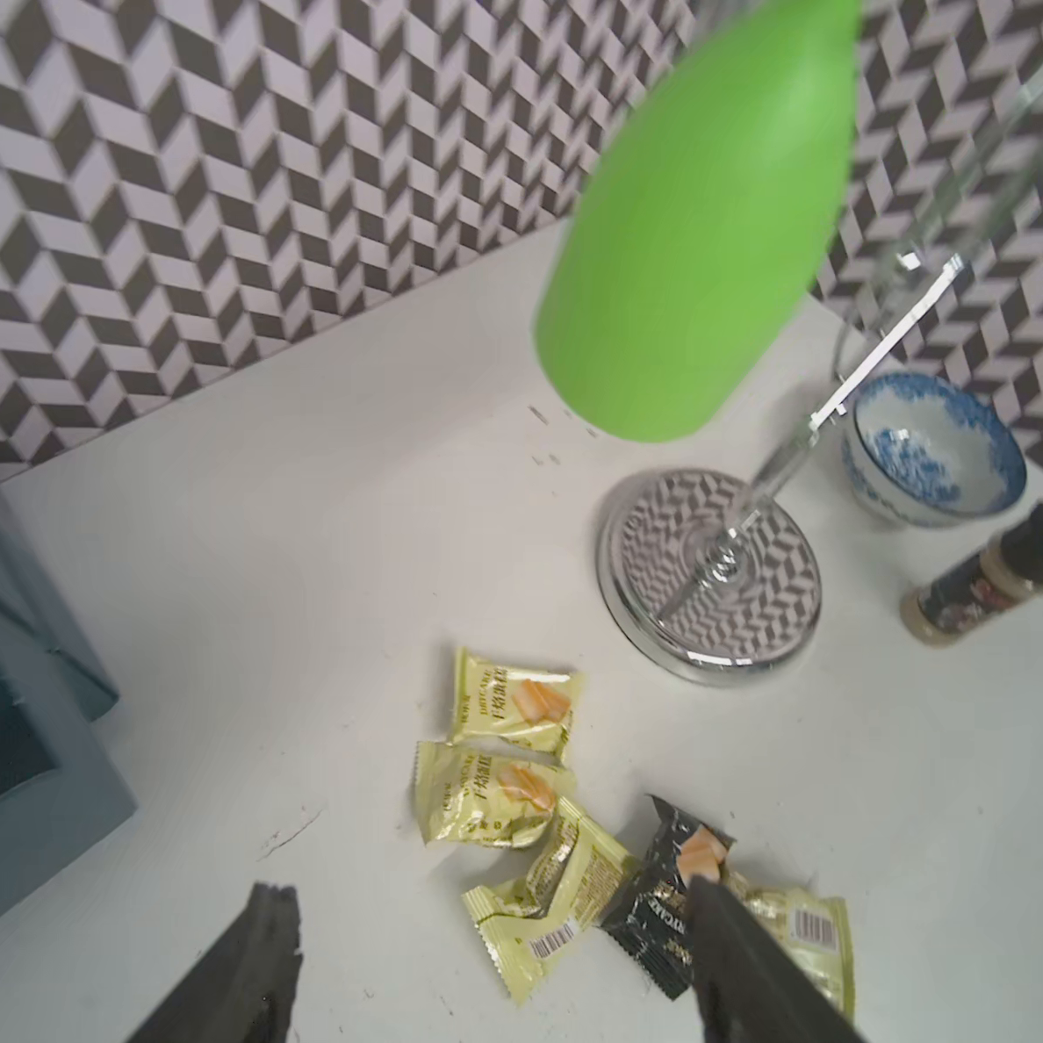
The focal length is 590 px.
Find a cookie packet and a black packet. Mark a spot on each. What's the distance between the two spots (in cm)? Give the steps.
Cookie packet: at (532, 912), depth ≈ 28.9 cm
Black packet: at (643, 924), depth ≈ 28.9 cm
Gap in the image plane ≈ 5.5 cm
Depth gap = 28.9 - 28.9 = 0.0 cm
Distance = √(gap in the image plane² + depth gap²) = √(5.5² + 0.0²) = 5.5 cm
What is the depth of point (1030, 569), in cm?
33.4
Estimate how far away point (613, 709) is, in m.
0.361
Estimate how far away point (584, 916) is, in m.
0.293
